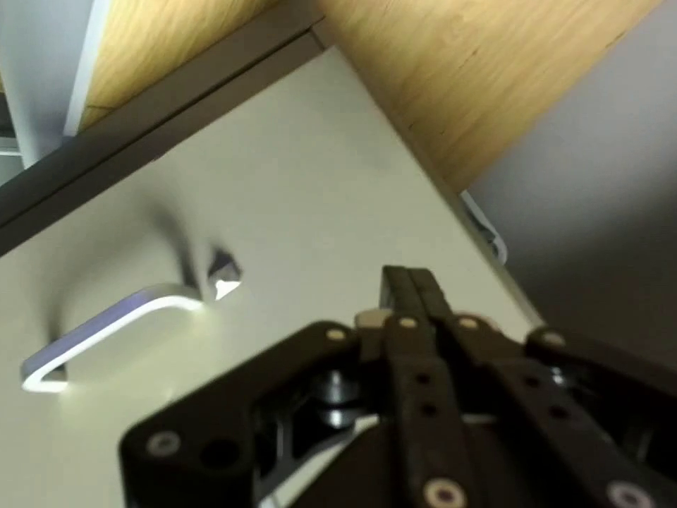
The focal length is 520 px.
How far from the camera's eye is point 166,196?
30.5 cm

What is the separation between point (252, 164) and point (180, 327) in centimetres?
10.2

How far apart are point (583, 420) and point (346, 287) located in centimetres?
17.4

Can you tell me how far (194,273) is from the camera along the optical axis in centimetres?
28.1

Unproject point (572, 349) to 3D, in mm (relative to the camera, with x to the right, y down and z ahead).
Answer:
(52, 21, 119)

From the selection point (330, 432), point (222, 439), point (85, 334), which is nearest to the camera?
point (222, 439)

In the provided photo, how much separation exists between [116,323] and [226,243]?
0.236 ft

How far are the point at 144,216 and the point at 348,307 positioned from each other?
0.457 feet

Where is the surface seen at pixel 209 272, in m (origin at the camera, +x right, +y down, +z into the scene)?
(-0.071, 0.010, 0.279)

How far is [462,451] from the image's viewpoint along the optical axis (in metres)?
0.078

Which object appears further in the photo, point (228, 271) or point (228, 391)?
point (228, 271)

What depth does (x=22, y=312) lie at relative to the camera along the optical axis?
30.2 centimetres

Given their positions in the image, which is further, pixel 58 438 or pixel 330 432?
pixel 58 438

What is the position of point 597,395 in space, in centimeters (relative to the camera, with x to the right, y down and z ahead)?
(5.5, 3.0, 11.4)

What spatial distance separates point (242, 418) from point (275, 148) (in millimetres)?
228

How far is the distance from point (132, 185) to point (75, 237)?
48 millimetres

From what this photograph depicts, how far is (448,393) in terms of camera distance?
9.5cm

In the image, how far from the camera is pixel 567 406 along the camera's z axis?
9.3 centimetres

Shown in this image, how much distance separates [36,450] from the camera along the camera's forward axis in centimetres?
27.2

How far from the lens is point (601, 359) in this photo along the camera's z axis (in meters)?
0.116

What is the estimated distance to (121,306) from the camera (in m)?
0.252

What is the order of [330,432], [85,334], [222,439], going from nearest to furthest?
[222,439] < [330,432] < [85,334]
